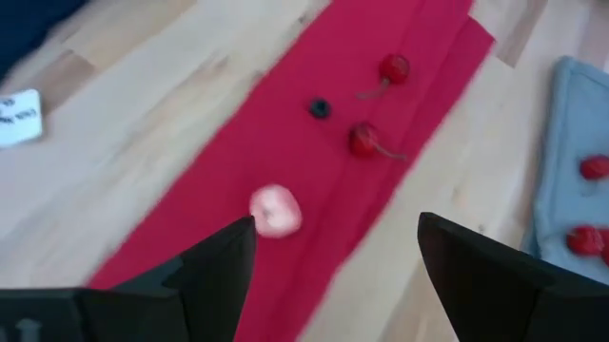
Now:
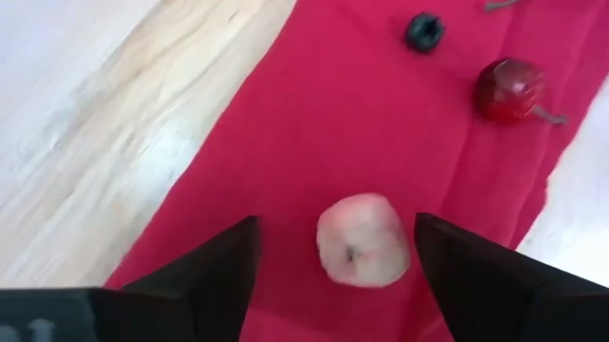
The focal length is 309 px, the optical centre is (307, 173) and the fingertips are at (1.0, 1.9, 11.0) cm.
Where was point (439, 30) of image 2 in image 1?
[327, 107]
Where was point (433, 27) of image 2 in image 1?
[323, 105]
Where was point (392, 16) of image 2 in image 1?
[304, 99]
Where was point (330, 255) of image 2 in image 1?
[257, 215]
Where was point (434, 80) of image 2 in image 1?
[326, 132]
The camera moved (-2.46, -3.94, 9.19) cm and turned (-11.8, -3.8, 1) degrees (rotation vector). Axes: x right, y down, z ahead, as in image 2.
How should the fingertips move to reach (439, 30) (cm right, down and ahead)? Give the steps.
In image 1: (327, 107)
Lens distortion: small
With the camera's turn undone = (327, 107) rotated by (11.8, 3.8, -1) degrees = (348, 35)
Shift in x = 348 - 439 = -91 px
Pixels from centre = 348 - 307 = 41 px
Depth = (focal length · move right - pixels from centre · move ahead) / shift = (309 · (-2.46) - 41 · 9.19) / (-91) = (-760.14 - 376.79) / (-91) = -1136.93 / (-91) = 12.5 cm
Right of the camera = (x - centre x) · depth / focal length = (439 - 307) · 12.5 / 309 = 5.3 cm
Down from the camera = (y - centre y) · depth / focal length = (30 - 173) · 12.5 / 309 = -5.8 cm
From the fingertips = (right, down, depth) - fingertips = (5.3, -5.8, 12.5) - (1.0, 1.9, 11.0) = (4.3, -7.7, 1.5) cm
Would closing now pinch that exact spot? no
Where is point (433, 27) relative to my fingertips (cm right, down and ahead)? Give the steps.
In image 1: (323, 105)
Lens distortion: small
With the camera's turn undone = (323, 105) rotated by (11.8, 3.8, -1) degrees = (344, 33)
Shift in x = 344 - 433 = -89 px
Pixels from centre = 344 - 307 = 37 px
Depth = (focal length · move right - pixels from centre · move ahead) / shift = (309 · (-2.46) - 37 · 9.19) / (-89) = (-760.14 - 340.03) / (-89) = -1100.17 / (-89) = 12.4 cm
Right of the camera = (x - centre x) · depth / focal length = (433 - 307) · 12.4 / 309 = 5.1 cm
Down from the camera = (y - centre y) · depth / focal length = (27 - 173) · 12.4 / 309 = -5.9 cm
From the fingertips = (right, down, depth) - fingertips = (5.1, -5.9, 12.4) - (1.0, 1.9, 11.0) = (4.1, -7.8, 1.4) cm
Would closing now pinch that exact spot? no
